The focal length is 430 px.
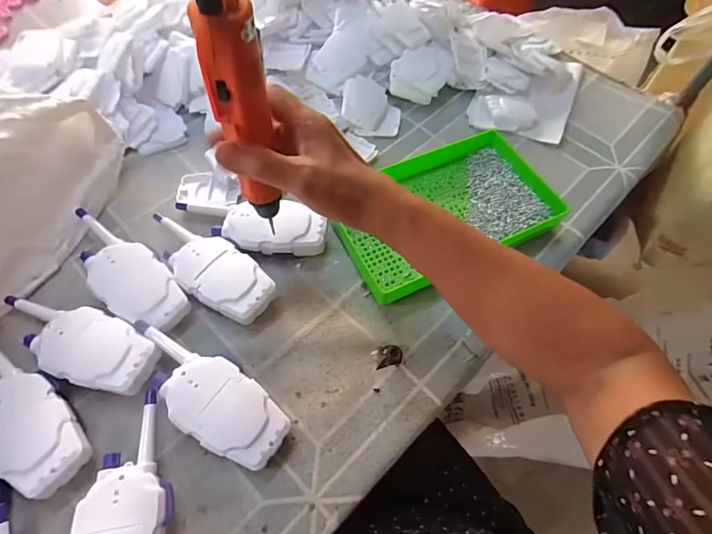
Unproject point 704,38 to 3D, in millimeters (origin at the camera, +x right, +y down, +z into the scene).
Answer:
(428, -279, 525)

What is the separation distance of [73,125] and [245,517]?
449 mm

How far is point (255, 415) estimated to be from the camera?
35.6 cm

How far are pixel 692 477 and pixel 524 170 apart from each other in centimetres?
37.6

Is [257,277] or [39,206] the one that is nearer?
[257,277]

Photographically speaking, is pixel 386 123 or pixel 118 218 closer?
pixel 118 218

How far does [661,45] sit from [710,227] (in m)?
0.255

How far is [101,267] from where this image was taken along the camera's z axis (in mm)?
412

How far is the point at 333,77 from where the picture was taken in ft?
1.809

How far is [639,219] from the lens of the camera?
0.726 meters

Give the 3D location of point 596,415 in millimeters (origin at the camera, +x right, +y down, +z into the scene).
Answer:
(165, 102, 295)

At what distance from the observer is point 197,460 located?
36.2cm

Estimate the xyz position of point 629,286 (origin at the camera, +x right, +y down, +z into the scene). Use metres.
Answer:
(0.688, 0.048, 1.079)

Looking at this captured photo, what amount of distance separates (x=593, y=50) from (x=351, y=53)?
443 millimetres

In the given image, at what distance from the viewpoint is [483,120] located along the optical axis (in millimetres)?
570

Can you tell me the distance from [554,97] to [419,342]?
0.420 m

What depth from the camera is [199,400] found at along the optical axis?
355 mm

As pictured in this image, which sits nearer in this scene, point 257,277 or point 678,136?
point 257,277

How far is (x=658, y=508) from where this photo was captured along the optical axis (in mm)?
206

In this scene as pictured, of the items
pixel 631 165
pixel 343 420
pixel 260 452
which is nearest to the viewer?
pixel 260 452

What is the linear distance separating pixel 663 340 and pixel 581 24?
29.09 inches

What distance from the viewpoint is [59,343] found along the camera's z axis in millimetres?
376

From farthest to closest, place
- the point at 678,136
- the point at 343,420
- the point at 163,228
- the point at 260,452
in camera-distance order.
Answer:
1. the point at 678,136
2. the point at 163,228
3. the point at 343,420
4. the point at 260,452
